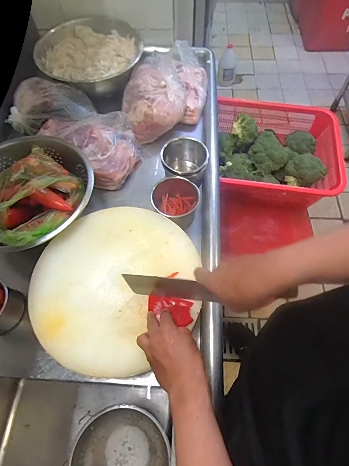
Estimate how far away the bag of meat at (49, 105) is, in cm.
83.2
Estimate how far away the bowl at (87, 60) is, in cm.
92.1
